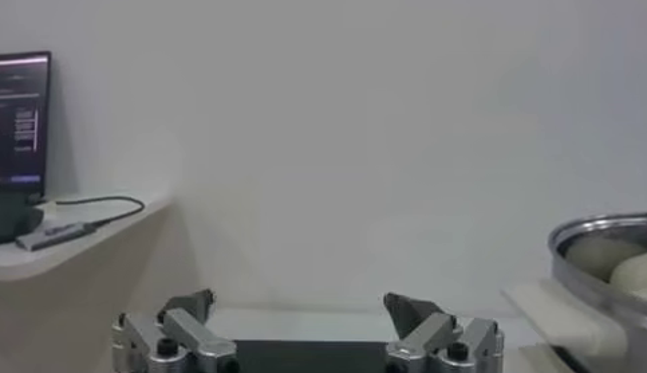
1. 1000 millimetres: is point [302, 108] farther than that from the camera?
no
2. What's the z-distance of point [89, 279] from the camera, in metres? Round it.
I'd say 0.77 metres.
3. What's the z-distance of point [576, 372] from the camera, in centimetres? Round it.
Depth: 33 centimetres.
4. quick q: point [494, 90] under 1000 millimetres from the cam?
yes
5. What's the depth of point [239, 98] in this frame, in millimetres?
Point [239, 98] sits about 706 millimetres away.
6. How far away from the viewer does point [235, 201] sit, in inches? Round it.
Somewhere near 29 inches.
